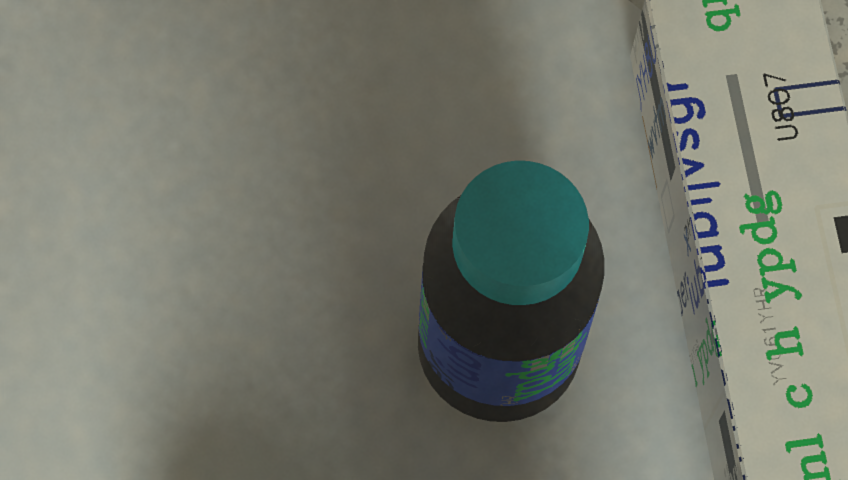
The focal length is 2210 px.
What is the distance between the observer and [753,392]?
53.4 centimetres

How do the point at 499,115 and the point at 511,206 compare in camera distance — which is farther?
the point at 499,115

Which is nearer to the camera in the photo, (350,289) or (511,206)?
(511,206)

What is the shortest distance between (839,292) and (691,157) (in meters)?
0.050

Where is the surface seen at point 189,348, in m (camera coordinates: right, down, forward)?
(-0.061, 0.028, 0.572)

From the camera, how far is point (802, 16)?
56.9 centimetres

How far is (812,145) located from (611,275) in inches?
2.52

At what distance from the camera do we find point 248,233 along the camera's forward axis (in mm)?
584

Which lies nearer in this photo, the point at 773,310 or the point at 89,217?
the point at 773,310

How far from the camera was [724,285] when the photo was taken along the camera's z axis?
0.543 metres

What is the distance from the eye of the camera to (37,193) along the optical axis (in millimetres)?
586

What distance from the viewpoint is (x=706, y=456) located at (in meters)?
0.566

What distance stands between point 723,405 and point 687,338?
1.51 inches

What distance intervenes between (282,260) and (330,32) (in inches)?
2.65

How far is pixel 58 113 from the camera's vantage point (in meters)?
0.595

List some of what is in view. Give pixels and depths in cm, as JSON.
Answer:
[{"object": "bottle", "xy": [509, 292], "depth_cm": 49.3}]

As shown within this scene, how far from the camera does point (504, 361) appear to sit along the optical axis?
1.703ft

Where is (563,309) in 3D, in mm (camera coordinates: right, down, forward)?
(32, 16, 507)
